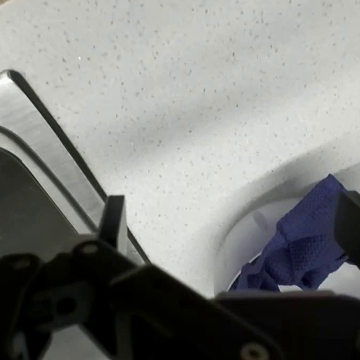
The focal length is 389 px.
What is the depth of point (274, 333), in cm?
8.5
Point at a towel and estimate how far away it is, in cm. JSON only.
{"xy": [305, 238], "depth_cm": 38.1}
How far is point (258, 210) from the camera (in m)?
0.466
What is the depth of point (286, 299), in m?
0.097
